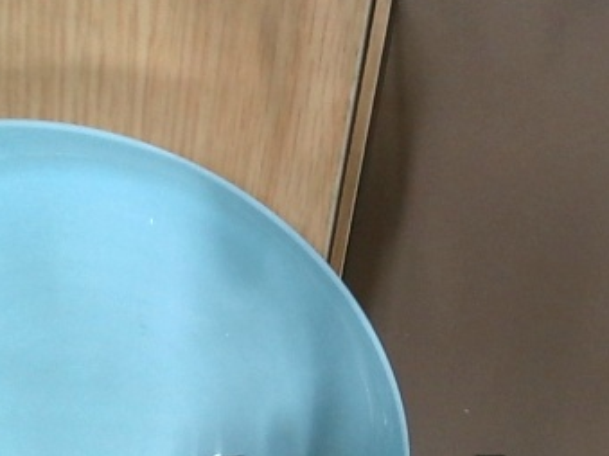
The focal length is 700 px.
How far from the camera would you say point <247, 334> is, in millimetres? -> 194 mm
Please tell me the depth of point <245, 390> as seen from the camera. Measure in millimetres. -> 199 mm
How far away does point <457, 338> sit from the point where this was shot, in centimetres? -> 36 cm
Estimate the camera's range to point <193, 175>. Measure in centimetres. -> 18 cm
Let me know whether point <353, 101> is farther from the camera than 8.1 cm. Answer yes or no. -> yes
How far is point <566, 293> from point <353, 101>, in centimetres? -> 22 cm
